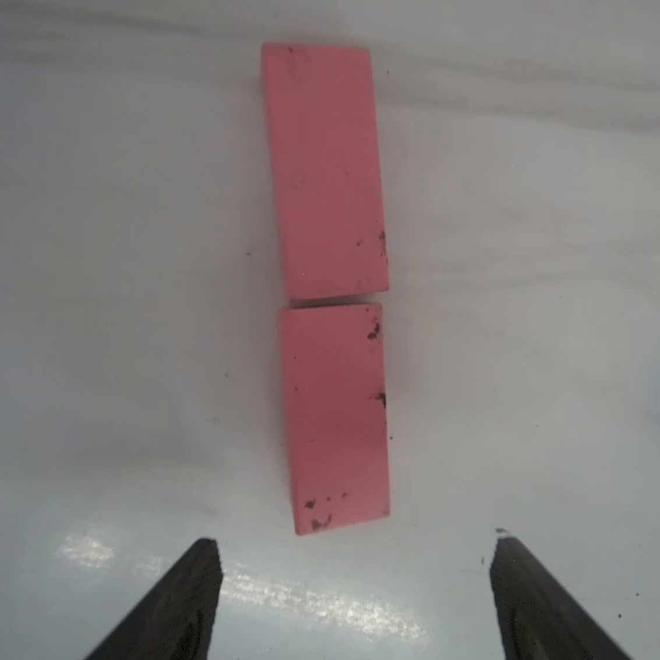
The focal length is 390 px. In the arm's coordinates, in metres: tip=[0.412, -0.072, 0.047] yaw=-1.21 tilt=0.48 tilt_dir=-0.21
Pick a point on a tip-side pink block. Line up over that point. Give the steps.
Tip-side pink block: at (338, 417)
Spot straight below the gripper: (342, 524)
Error right in the picture ~ -0.002 m
Error up in the picture ~ 0.029 m
Picture right, in the arm's axes = (cos(yaw), sin(yaw)) = (cos(-1.21), sin(-1.21)) = (0.353, -0.936)
Picture up, in the arm's axes = (-sin(yaw), cos(yaw)) = (0.936, 0.353)
Move = error right * picture right + error up * picture up = -0.002 * (0.353, -0.936) + 0.029 * (0.936, 0.353) = (0.026, 0.012) m
Goal = tip + move = (0.412, -0.072) + (0.026, 0.012) = (0.438, -0.060) m
Distance to move = sqrt(0.026**2 + 0.012**2) = 0.029 m
Already lined up (within 0.02 m)? 0.029 >= 0.02, so no
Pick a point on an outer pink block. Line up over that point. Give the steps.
Outer pink block: at (325, 169)
Spot straight below the gripper: (342, 524)
Error right in the picture ~ -0.005 m
Error up in the picture ~ 0.091 m
Picture right, in the arm's axes = (cos(yaw), sin(yaw)) = (cos(-1.21), sin(-1.21)) = (0.353, -0.936)
Picture up, in the arm's axes = (-sin(yaw), cos(yaw)) = (0.936, 0.353)
Move = error right * picture right + error up * picture up = -0.005 * (0.353, -0.936) + 0.091 * (0.936, 0.353) = (0.083, 0.037) m
Goal = tip + move = (0.412, -0.072) + (0.083, 0.037) = (0.495, -0.035) m
Distance to move = sqrt(0.083**2 + 0.037**2) = 0.091 m
Already lined up (within 0.02 m)? 0.091 >= 0.02, so no
